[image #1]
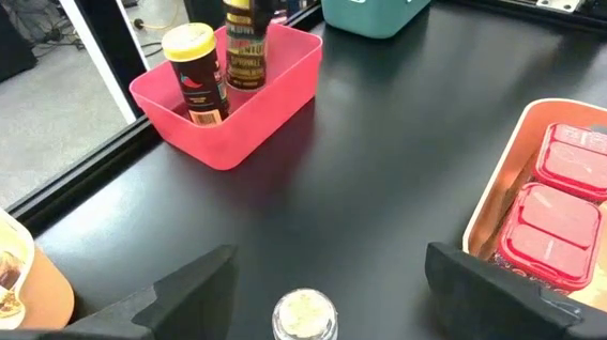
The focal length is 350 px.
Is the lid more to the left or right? Left
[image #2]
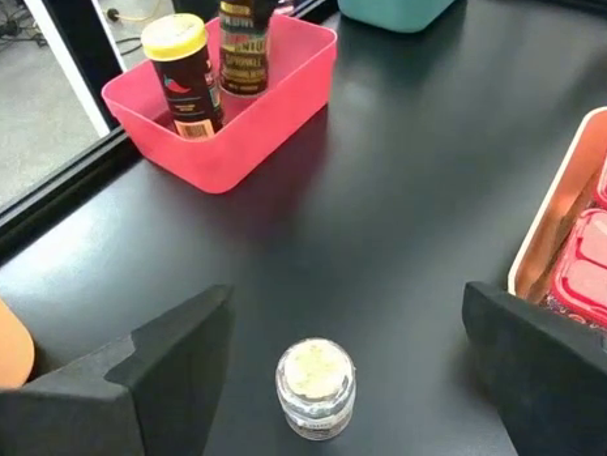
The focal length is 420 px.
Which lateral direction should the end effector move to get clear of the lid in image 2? Right
